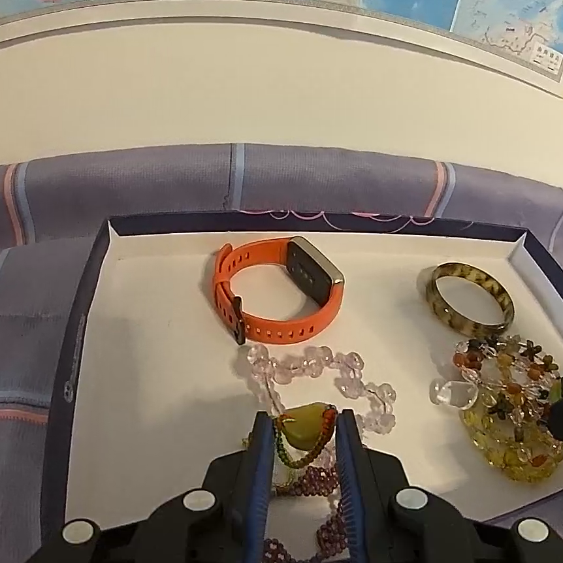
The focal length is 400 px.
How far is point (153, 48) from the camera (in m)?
0.206
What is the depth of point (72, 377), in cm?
14.1
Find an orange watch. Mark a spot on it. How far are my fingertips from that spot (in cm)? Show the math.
Where the fingertips would meet: at (301, 427), depth ~ 13.1 cm
Orange watch: at (311, 270), depth ~ 21.2 cm
Ahead = object depth - fingertip depth = 21.2 - 13.1 = 8.1 cm
Right of the fingertips ~ 0.5 cm
Down from the fingertips ~ -6.2 cm
Straight-line distance = sqrt(ahead**2 + right**2 + down**2) = sqrt(8.1**2 + 0.5**2 + (-6.2)**2) = 10.2 cm
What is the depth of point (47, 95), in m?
0.205
